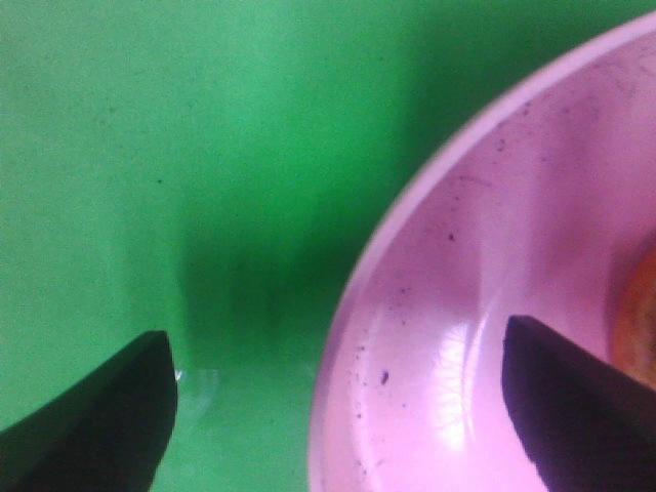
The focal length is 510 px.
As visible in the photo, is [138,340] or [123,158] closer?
[138,340]

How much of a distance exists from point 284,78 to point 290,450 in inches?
3.92

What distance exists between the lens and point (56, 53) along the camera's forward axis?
0.383ft

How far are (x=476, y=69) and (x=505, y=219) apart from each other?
0.121ft

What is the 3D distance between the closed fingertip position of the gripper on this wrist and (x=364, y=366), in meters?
0.01

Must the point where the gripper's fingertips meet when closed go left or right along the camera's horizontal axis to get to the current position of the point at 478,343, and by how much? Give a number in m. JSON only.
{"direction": "right", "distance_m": 0.038}

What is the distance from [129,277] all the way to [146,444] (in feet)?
0.16

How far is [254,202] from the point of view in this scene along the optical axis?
0.416 ft

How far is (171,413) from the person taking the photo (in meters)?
0.11

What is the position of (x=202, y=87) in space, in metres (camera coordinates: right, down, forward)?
(-0.030, -0.033, 0.121)

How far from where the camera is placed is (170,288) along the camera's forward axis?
0.428 ft

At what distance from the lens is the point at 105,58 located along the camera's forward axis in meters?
0.12

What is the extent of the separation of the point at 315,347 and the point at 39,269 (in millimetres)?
71

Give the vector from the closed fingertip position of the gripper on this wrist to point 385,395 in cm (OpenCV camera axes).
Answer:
(1.5, 1.2, 1.2)

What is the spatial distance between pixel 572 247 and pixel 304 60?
0.08 metres

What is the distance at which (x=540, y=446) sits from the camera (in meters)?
0.10

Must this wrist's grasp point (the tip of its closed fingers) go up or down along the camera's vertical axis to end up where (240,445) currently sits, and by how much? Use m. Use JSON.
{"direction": "down", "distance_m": 0.028}

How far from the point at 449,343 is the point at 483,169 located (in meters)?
0.04

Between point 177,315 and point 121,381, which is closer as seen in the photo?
point 121,381

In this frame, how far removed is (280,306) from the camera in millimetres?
133

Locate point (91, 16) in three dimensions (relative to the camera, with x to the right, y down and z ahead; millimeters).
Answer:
(-53, -47, 116)

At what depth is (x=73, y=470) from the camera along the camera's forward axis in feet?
0.19

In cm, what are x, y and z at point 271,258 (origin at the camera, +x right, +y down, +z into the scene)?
(-1.5, 0.8, 13.0)

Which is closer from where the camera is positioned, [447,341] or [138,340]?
[138,340]

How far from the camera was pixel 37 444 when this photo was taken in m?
0.06
